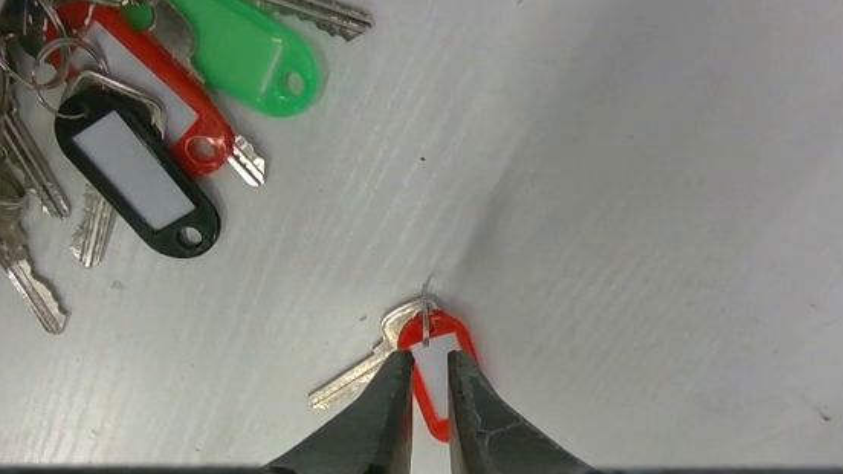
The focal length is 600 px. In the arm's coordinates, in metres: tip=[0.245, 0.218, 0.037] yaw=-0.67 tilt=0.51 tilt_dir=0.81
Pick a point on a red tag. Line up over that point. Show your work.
Red tag: at (436, 335)
Going straight down, the gripper lands at: (426, 315)
Offset right in the image ≈ 0.003 m
Offset up in the image ≈ -0.007 m
Image right, in the arm's axes = (cos(yaw), sin(yaw)) = (cos(-0.67), sin(-0.67)) = (0.784, -0.621)
Image up, in the arm's axes = (-sin(yaw), cos(yaw)) = (0.621, 0.784)
Move = offset right × image right + offset up × image up = 0.003 × (0.784, -0.621) + (-0.007) × (0.621, 0.784) = (-0.002, -0.007) m
New position = tip + move = (0.245, 0.218) + (-0.002, -0.007) = (0.243, 0.211) m
Distance to move = √((-0.002)² + (-0.007)²) = 0.007 m
Lined up before moving (within 0.02 m)? 0.007 < 0.02, so yes
